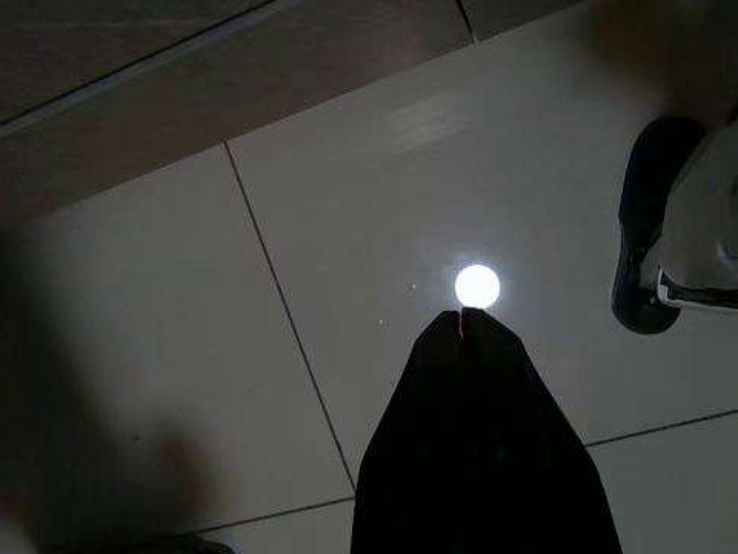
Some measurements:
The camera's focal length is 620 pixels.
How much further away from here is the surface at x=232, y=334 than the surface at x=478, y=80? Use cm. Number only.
13.6

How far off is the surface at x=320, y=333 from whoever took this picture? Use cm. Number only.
66.3

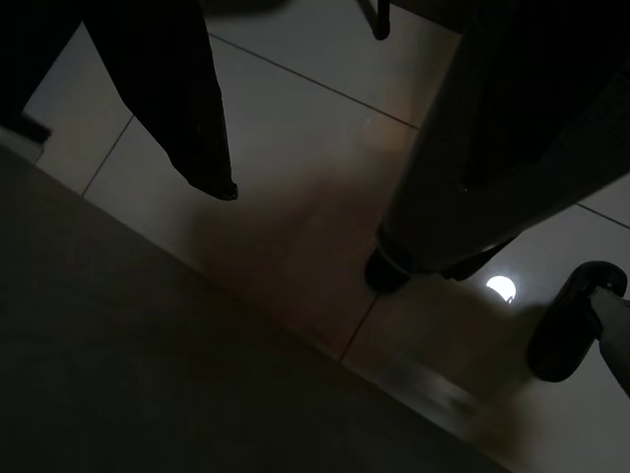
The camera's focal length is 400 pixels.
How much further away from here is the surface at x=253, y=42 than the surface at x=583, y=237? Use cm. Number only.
15.1

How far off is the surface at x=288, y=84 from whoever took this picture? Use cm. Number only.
71.5

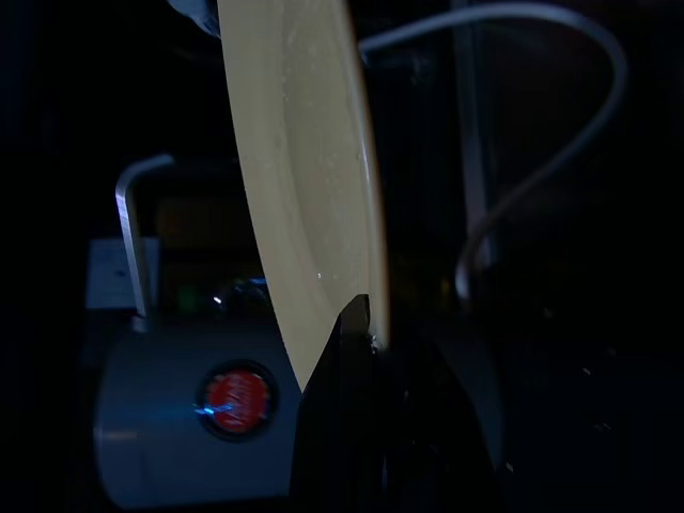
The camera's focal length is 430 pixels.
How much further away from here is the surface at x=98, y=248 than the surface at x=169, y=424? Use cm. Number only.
30.8

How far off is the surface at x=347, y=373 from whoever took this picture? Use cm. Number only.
7.5

